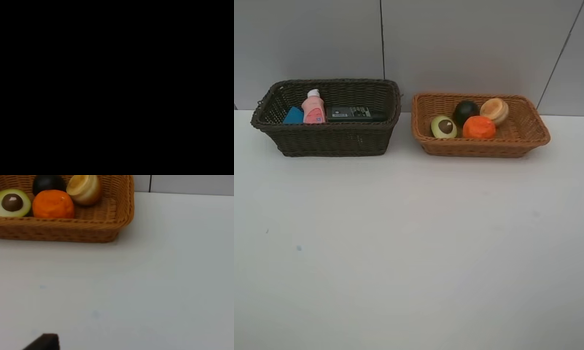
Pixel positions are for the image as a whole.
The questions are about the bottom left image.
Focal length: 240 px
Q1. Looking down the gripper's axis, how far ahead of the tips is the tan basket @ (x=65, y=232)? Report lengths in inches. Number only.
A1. 14.8

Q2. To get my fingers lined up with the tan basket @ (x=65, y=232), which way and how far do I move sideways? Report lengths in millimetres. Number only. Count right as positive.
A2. -157

